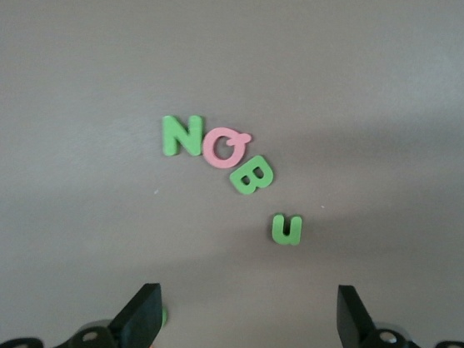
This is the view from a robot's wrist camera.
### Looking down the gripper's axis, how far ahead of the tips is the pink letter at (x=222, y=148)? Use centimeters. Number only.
10.4

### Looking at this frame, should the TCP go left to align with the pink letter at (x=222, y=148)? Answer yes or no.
yes

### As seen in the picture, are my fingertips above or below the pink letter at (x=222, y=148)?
below

